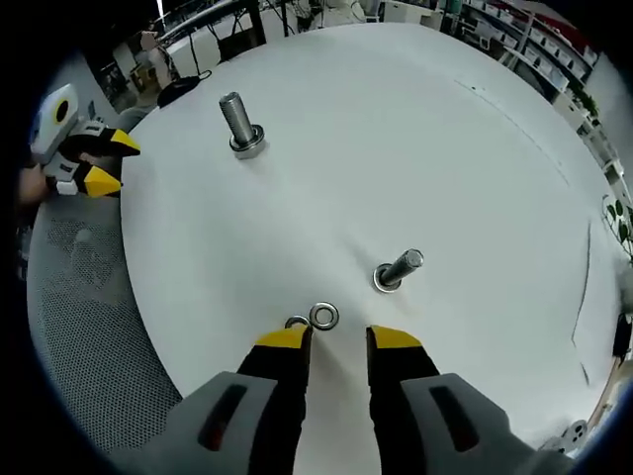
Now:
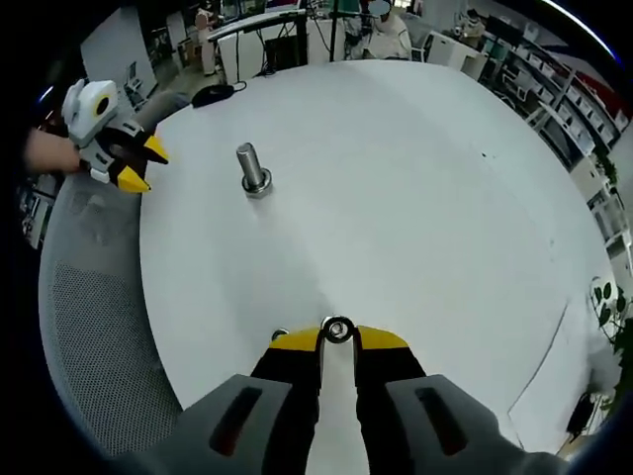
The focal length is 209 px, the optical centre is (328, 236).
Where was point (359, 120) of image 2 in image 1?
[341, 71]
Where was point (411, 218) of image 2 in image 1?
[431, 146]
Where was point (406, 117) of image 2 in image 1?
[388, 63]
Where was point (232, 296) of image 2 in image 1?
[245, 279]
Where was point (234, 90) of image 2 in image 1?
[200, 79]
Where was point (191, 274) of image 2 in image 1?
[187, 269]
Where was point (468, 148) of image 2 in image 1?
[457, 84]
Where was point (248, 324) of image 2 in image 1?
[274, 310]
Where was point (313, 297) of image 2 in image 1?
[351, 252]
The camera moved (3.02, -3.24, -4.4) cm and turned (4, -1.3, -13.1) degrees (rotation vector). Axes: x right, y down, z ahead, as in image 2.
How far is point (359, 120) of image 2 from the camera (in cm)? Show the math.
Same point in image 1: (341, 71)
Lens distortion: too large to triangulate
Depth ≈ 31.3 cm
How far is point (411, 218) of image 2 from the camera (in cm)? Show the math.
Same point in image 1: (431, 146)
Lens distortion: too large to triangulate
Depth ≈ 23.1 cm
